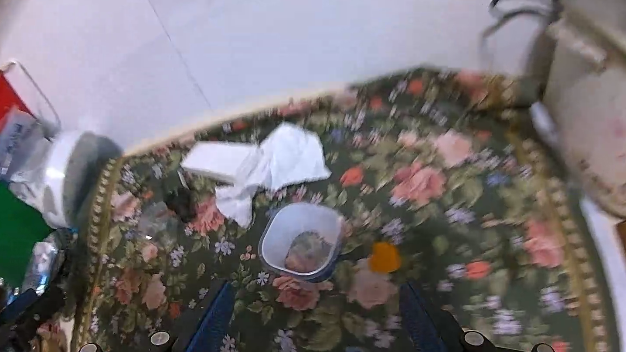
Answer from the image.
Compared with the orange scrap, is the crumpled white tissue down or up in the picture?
up
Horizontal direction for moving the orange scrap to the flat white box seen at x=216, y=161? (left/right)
left
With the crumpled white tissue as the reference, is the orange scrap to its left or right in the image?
right
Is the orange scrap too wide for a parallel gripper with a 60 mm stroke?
No
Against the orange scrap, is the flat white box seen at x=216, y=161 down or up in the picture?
up
